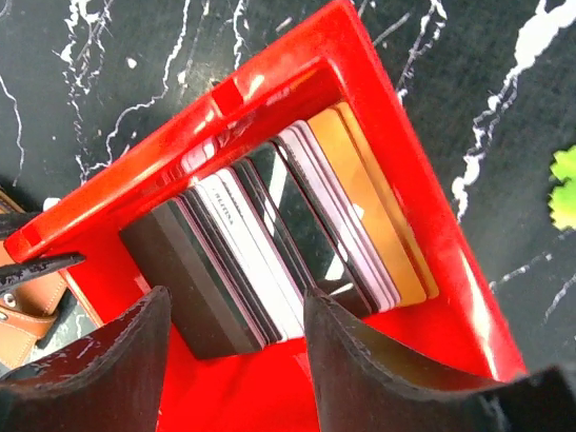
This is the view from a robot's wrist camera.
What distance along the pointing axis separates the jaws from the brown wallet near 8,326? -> Moving straight along its axis, the tool tip reaches the level of the brown wallet near 8,326 after 4.6 centimeters.
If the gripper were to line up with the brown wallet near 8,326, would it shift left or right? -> The side of the gripper that the brown wallet near 8,326 is on is the left.
